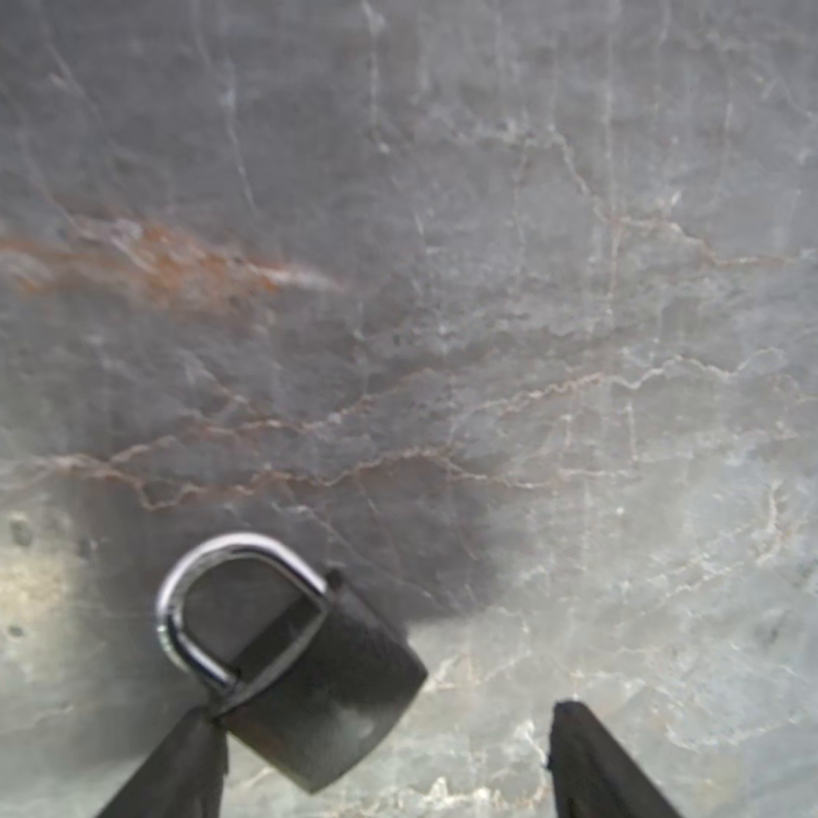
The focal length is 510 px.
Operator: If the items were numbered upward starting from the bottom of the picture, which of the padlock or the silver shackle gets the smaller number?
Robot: the padlock
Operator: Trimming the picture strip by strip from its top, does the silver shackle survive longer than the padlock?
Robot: no
